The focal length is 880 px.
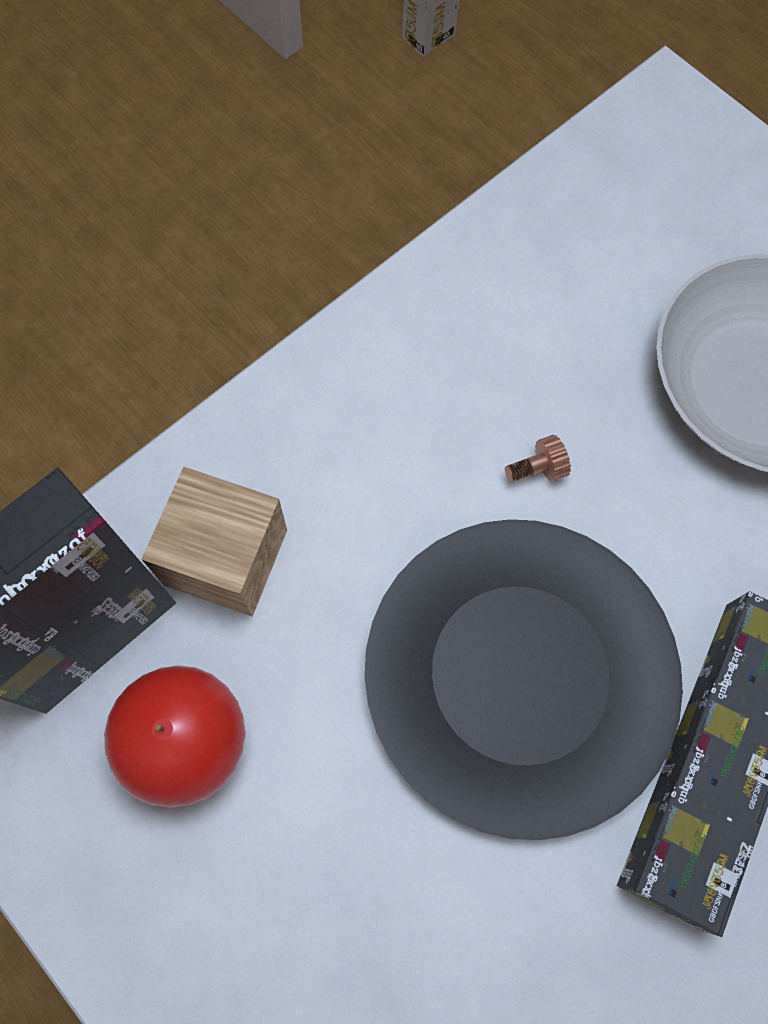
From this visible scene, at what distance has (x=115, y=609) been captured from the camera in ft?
1.60

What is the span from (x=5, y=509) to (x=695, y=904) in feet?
1.32

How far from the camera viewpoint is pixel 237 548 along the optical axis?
50.4 cm

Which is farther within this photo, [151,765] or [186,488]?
[186,488]

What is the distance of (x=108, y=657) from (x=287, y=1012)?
0.22 meters

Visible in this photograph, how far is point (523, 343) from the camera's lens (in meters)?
0.62

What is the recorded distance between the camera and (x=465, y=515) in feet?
1.89

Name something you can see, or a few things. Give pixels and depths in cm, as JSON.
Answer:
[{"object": "bolt", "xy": [543, 461], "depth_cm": 56.9}, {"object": "cube", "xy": [216, 541], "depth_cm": 50.5}]

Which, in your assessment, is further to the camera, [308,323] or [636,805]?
[308,323]

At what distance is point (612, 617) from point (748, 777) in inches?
4.60

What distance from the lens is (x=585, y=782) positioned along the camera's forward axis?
1.686ft

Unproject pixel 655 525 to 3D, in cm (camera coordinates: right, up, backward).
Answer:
(17.7, -0.9, -57.8)

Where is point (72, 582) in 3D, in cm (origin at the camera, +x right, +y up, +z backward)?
(-14.8, -3.4, -42.2)

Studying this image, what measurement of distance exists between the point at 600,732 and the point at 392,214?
1.26 m

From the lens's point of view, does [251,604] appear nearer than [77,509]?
No

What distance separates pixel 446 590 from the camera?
0.55 meters

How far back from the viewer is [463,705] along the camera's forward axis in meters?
0.53

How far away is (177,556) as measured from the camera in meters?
0.50
